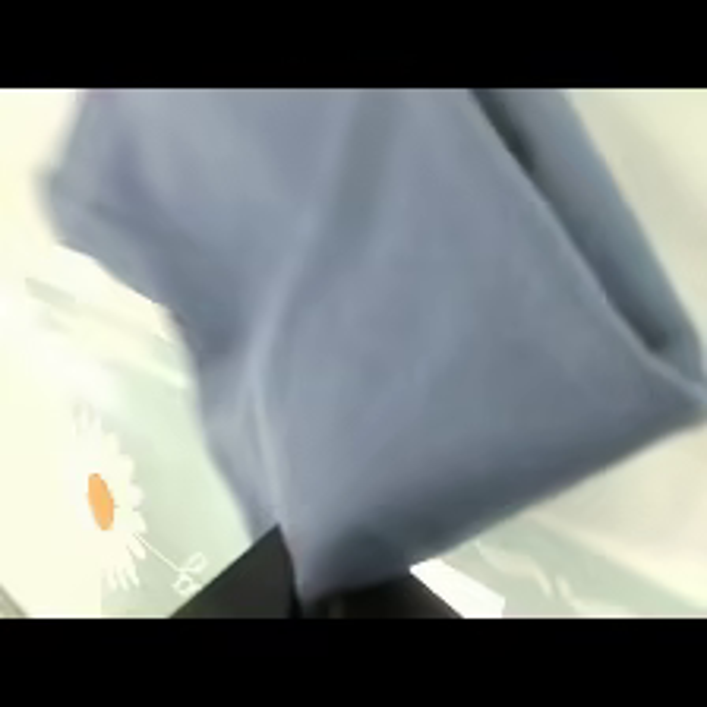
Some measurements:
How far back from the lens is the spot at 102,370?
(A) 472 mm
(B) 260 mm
A
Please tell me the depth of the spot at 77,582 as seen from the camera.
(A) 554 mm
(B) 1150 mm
A
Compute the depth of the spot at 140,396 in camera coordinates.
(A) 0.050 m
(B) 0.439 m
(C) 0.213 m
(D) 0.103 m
B
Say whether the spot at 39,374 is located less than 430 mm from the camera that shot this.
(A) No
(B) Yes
A
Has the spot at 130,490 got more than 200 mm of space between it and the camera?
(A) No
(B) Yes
B
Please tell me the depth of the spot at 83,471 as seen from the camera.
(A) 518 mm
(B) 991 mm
A
